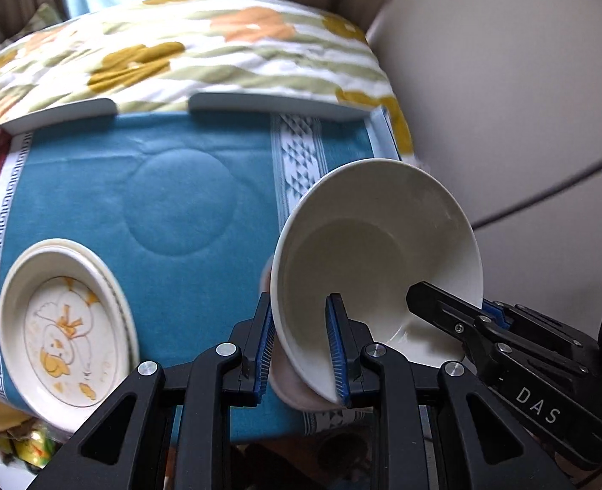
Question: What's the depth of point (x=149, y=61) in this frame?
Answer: About 511 mm.

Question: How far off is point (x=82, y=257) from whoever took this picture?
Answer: About 173 mm.

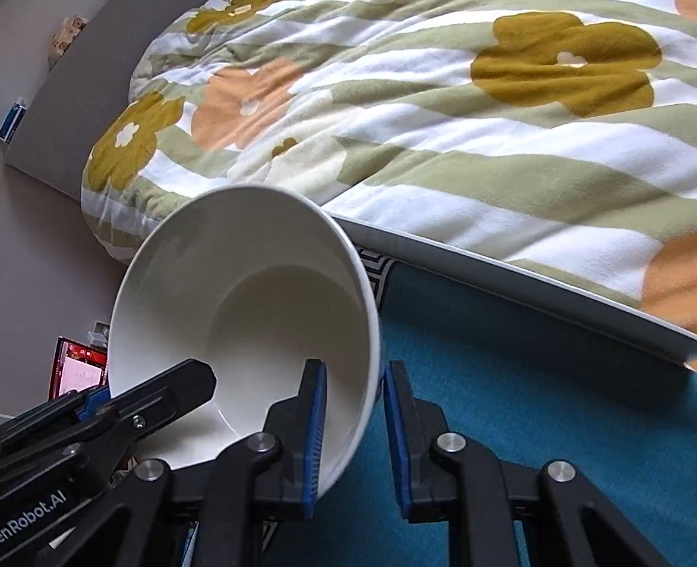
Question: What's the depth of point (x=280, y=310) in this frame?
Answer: About 144 mm.

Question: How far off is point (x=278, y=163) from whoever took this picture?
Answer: About 533 mm.

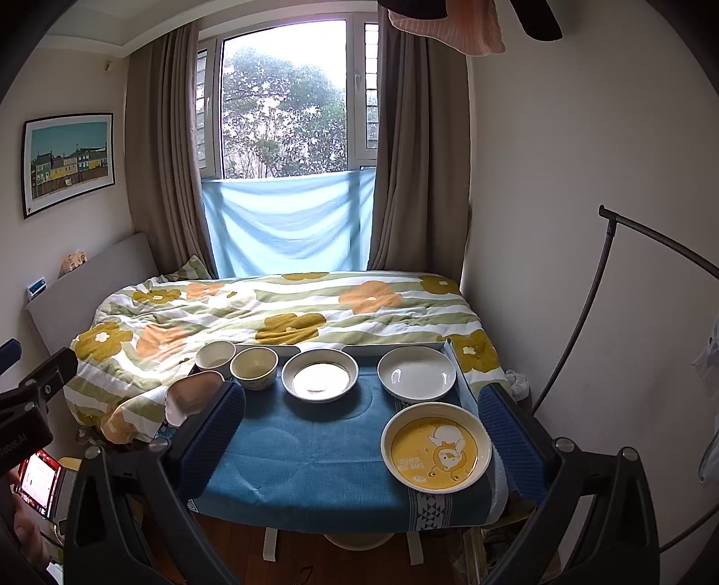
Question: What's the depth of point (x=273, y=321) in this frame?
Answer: About 1153 mm.

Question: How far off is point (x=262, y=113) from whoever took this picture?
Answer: About 1387 mm.

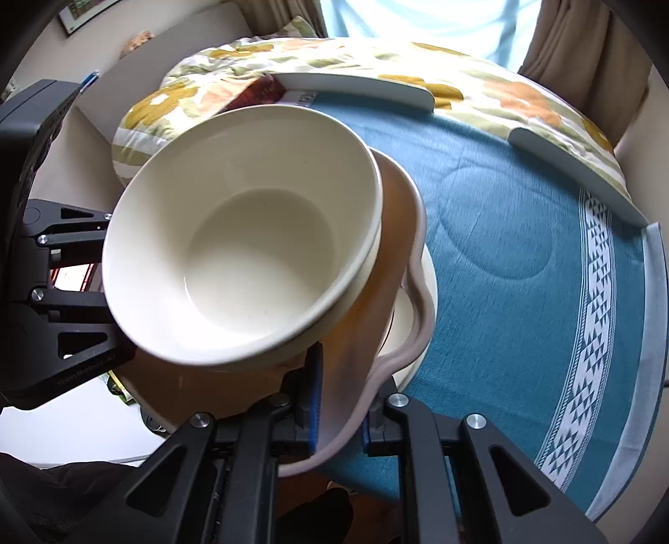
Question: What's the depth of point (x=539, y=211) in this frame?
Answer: About 197 mm.

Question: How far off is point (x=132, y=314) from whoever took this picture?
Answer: About 74 mm.

